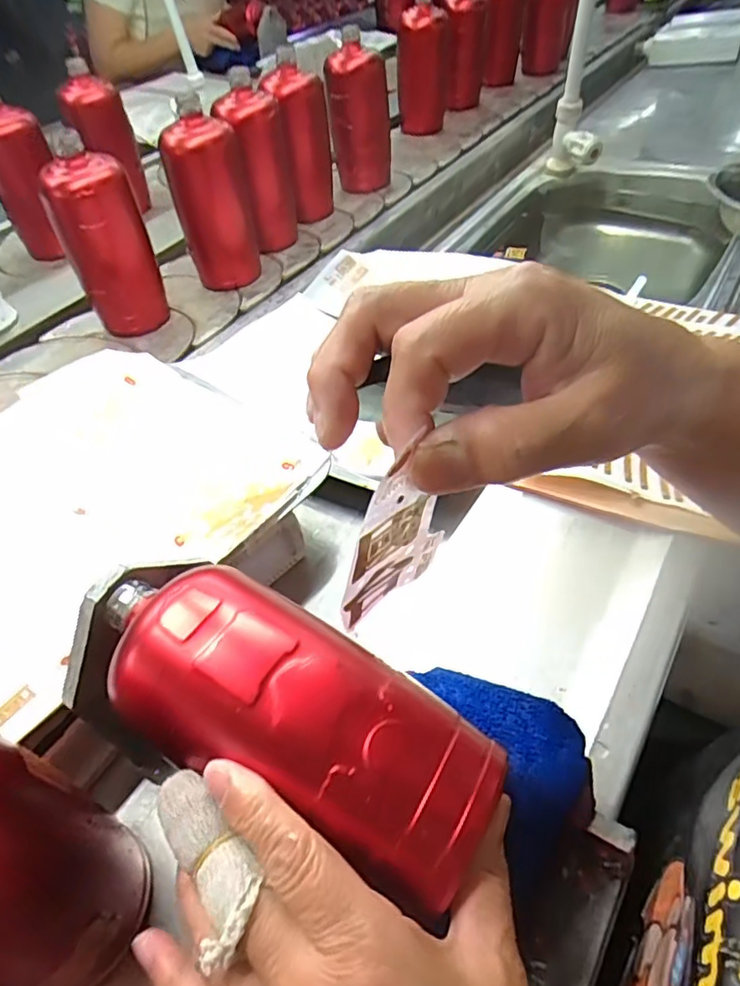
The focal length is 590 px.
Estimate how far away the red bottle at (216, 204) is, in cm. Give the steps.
Endpoints: (183, 94), (237, 289)
Physical size ≈ 23.4 cm
Size in pixels = √((237 − 183)² + (289 − 94)²) = 202 px
Depth = focal length × physical size / size in pixels = 590 × 23.4 / 202 = 68.3 cm
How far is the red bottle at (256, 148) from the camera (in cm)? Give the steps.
Endpoints: (230, 70), (293, 244)
Physical size ≈ 23.2 cm
Size in pixels = √((293 − 230)² + (244 − 70)²) = 185 px
Depth = focal length × physical size / size in pixels = 590 × 23.2 / 185 = 74.0 cm
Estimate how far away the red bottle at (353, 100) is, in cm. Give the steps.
Endpoints: (349, 25), (369, 194)
Physical size ≈ 24.3 cm
Size in pixels = √((369 − 349)² + (194 − 25)²) = 170 px
Depth = focal length × physical size / size in pixels = 590 × 24.3 / 170 = 84.3 cm
